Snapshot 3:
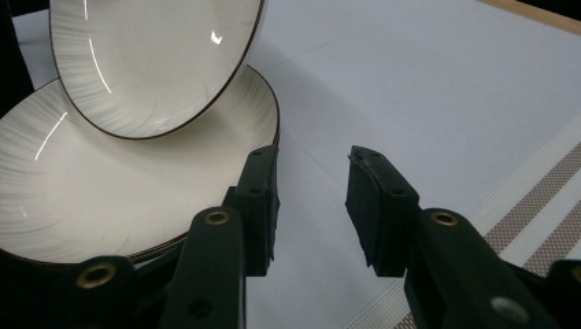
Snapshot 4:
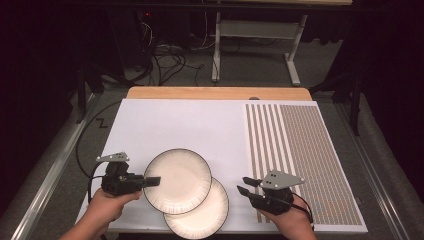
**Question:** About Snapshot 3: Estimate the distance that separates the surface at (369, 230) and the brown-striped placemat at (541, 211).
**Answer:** 173 mm

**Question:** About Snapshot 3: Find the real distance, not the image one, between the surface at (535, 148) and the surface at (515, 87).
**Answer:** 79 mm

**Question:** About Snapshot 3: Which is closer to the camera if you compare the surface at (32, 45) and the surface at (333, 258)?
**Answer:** the surface at (333, 258)

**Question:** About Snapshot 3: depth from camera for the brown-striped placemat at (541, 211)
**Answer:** 186 mm

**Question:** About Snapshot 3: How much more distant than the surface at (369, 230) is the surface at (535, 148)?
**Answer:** 140 mm

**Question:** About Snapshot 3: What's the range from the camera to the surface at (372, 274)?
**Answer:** 164 mm

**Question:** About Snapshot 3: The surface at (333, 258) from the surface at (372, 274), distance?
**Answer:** 22 mm

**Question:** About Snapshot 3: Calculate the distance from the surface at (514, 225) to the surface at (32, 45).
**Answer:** 461 mm

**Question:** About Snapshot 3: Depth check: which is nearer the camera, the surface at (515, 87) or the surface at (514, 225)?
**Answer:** the surface at (514, 225)

